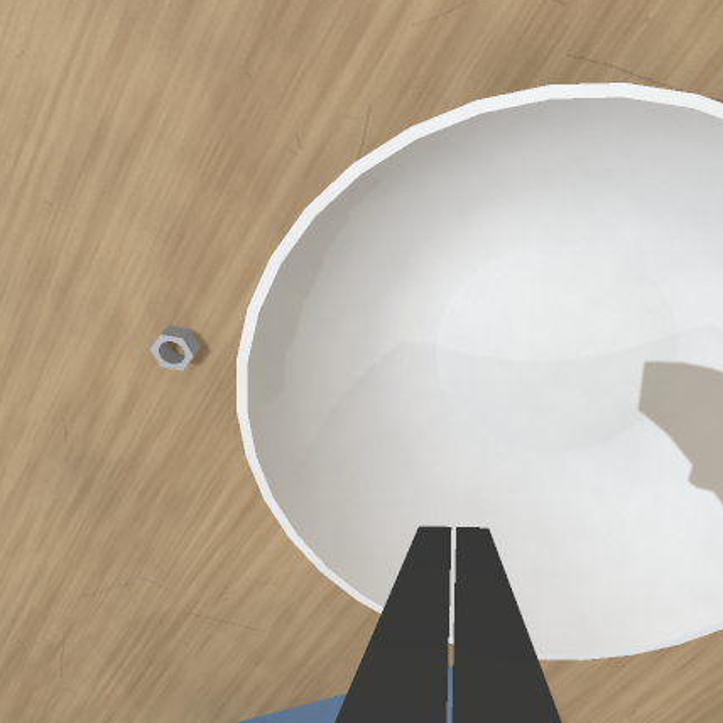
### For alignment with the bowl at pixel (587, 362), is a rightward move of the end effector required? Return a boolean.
true

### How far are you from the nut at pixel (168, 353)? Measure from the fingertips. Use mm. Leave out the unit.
153

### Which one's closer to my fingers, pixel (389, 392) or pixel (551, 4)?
pixel (389, 392)

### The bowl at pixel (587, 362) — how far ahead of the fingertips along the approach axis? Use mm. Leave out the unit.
109

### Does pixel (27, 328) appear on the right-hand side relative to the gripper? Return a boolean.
false

